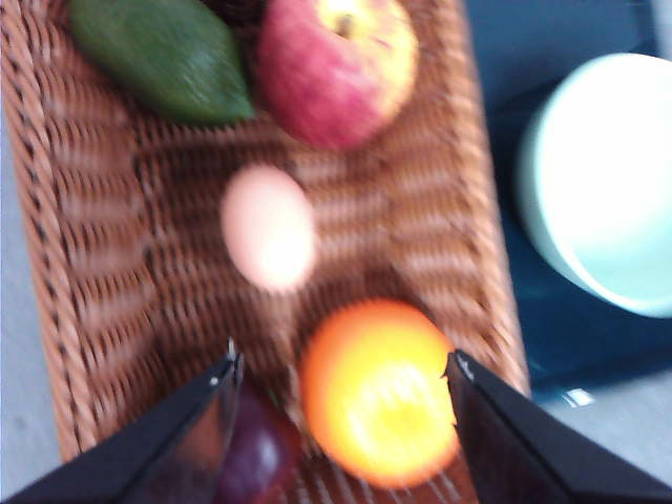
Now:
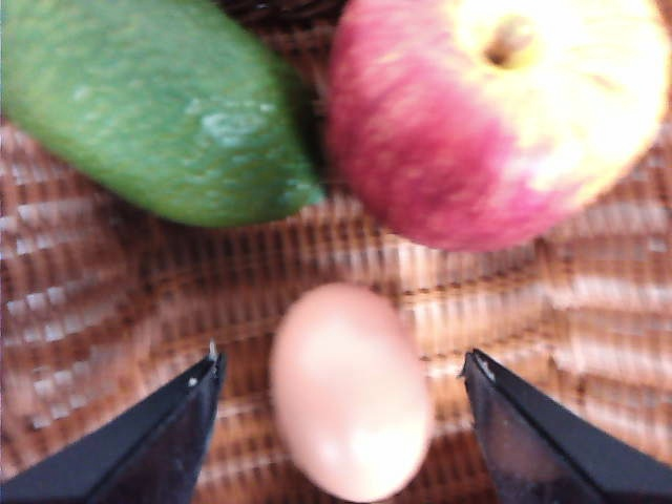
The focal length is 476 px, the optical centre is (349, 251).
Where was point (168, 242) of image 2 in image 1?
[150, 145]
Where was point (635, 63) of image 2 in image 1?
[397, 39]
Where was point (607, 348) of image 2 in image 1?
[412, 212]
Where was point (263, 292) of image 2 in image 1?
[213, 184]
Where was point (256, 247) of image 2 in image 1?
[208, 153]
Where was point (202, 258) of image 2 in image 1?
[172, 157]
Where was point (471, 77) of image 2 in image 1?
[328, 36]
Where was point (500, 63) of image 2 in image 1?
[340, 32]
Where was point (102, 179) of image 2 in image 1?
[137, 80]
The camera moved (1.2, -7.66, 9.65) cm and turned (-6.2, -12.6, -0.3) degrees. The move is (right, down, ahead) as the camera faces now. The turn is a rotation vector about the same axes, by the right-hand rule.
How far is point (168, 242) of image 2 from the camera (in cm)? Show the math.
Match in image 1: (150, 145)
Lens distortion: small
Without the rotation = (150, 145) rotated by (6.2, 12.6, 0.3) degrees = (261, 97)
Parallax in y = 97 - 242 = -145 px
Pixels from centre = 97 - 251 = -154 px
Depth = (focal length × move down - pixels from centre × move ahead) / parallax = (476 × (-7.66) - (-154) × 9.65) / (-145) = (-3646.16 - (-1486.1)) / (-145) = -2160.06 / (-145) = 14.9 cm
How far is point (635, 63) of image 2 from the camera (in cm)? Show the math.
Match in image 1: (397, 39)
Lens distortion: small
Without the rotation = (397, 39) rotated by (6.2, 12.6, 0.3) degrees = (515, -39)
Parallax in x = 515 - 635 = -120 px
Pixels from centre = 515 - 349 = 166 px
Depth = (focal length × move right - pixels from centre × move ahead) / parallax = (476 × 1.2 - 166 × 9.65) / (-120) = (571.2 - 1601.9) / (-120) = -1030.7 / (-120) = 8.6 cm
